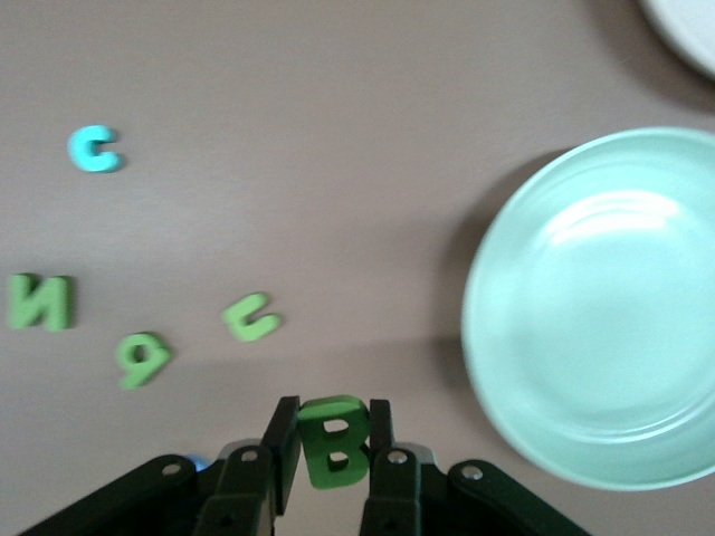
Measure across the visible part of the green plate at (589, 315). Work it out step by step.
Actual span ≈ 18.7 cm
Opposite edges: (588, 143), (588, 484)
Span in pixels = 484 − 143 = 341 px
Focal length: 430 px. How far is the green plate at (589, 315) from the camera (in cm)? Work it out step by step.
Distance = focal length × actual span ÷ span in pixels = 430 × 18.7 ÷ 341 = 23.6 cm
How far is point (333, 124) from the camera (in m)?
0.244
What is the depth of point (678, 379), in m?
0.257
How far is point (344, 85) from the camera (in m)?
0.242
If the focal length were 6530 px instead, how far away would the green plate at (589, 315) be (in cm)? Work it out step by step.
Distance = focal length × actual span ÷ span in pixels = 6530 × 18.7 ÷ 341 = 358.1 cm
